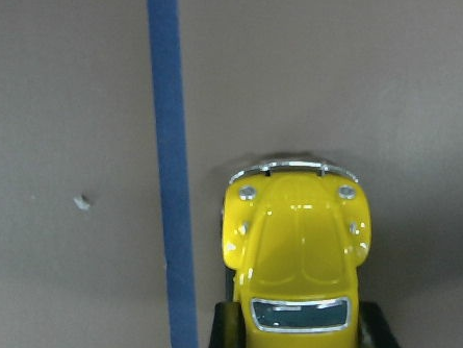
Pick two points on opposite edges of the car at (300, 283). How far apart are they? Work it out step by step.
True size ~ 3.8 cm
Endpoints: (233, 283), (357, 283)
Size in pixels = 357 - 233 = 124 px
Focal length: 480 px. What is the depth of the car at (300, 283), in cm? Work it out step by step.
Distance = focal length * true size / size in pixels = 480 * 3.8 / 124 = 14.7 cm
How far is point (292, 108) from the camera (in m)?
0.170
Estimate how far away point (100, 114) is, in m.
0.166
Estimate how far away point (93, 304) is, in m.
0.177
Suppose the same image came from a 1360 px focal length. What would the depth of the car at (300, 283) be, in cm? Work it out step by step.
Distance = focal length * true size / size in pixels = 1360 * 3.8 / 124 = 41.7 cm
